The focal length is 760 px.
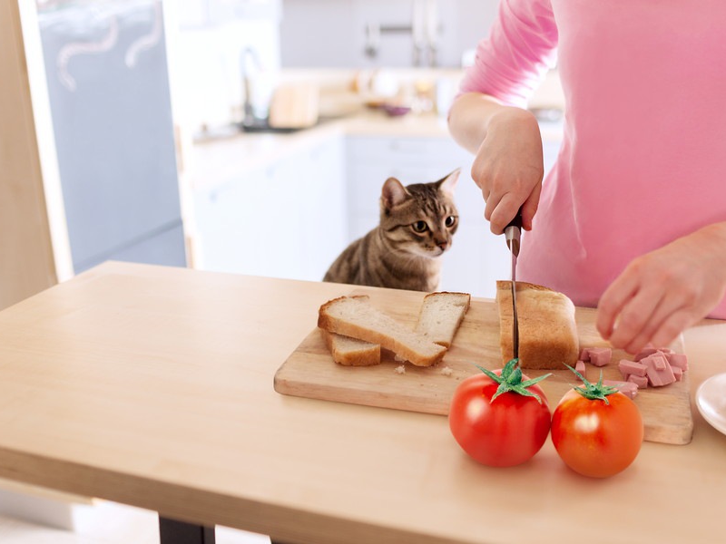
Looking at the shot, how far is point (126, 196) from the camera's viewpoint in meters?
2.27

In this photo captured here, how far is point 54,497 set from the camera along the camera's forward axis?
2.05 metres

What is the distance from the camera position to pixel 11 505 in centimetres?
214

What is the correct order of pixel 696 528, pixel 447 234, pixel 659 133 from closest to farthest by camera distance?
pixel 696 528
pixel 659 133
pixel 447 234

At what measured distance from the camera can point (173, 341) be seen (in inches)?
41.5

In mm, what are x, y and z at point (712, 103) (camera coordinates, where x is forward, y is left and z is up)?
(1019, -473, 227)

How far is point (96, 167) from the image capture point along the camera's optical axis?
216 cm

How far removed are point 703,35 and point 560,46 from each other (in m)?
0.22

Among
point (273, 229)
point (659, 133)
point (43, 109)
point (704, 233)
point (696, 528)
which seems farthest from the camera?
point (273, 229)

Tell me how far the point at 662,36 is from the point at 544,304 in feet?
1.32

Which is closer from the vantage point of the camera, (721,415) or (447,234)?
(721,415)

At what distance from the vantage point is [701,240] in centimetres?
79

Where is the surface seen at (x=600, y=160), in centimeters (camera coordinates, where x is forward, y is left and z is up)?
(114, -36, 17)

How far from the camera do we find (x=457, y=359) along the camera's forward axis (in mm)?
962

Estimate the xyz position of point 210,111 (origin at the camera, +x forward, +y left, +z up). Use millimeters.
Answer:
(3563, 716, 754)

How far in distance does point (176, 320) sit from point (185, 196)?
148cm

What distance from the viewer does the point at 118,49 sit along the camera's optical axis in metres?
2.18

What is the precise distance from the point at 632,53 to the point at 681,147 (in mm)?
150

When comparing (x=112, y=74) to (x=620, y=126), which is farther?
(x=112, y=74)

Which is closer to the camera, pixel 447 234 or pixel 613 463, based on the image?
pixel 613 463

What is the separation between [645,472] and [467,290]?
294cm

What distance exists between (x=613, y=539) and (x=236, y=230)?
7.70 feet

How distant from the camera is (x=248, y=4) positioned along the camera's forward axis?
3.55 meters
